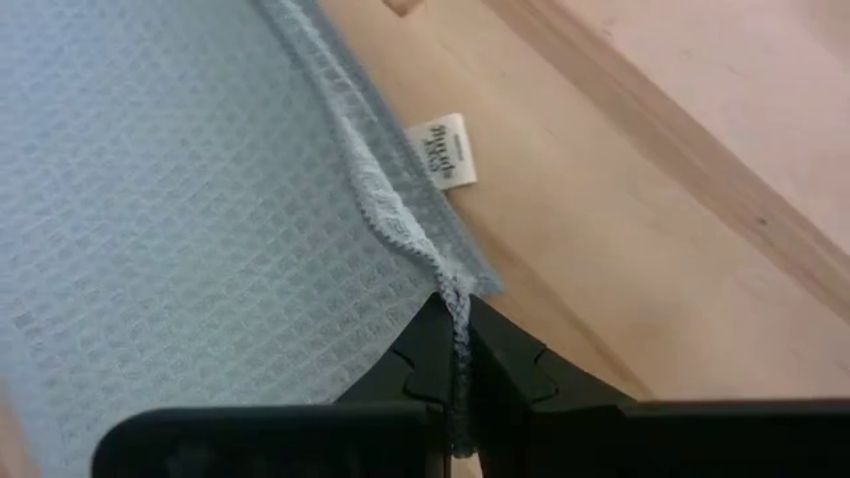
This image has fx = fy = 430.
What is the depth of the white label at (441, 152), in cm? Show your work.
True size ≈ 2.5 cm
Opposite edges: (433, 119), (451, 187)
Size in the image = √((451 - 433)² + (187 - 119)²) = 70 px
Depth = focal length × true size / size in the image = 430 × 2.5 / 70 = 15.4 cm
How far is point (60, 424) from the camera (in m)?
0.154
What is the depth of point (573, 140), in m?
0.146
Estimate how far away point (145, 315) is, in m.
0.156
